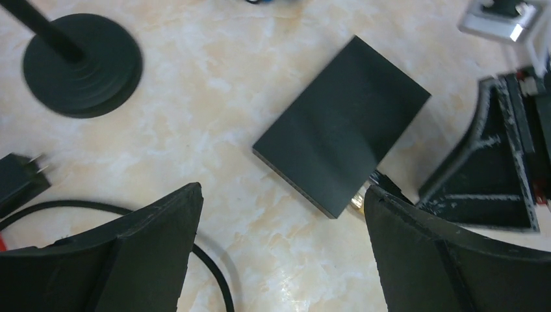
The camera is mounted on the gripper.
The black plug — how far ahead of the fingertips along the approach axis? Round it.
5 cm
Should the hand be moved left or right to match up with the black plug?
left
